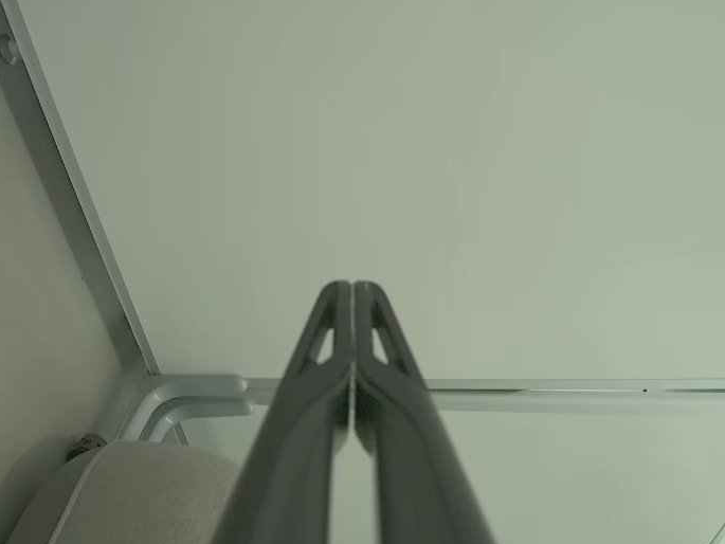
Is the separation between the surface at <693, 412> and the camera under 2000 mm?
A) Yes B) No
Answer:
A)
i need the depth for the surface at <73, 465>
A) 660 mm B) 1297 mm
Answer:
A)
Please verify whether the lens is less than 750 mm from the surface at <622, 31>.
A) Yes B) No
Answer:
A)
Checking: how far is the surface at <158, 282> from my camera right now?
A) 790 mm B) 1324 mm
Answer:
A)
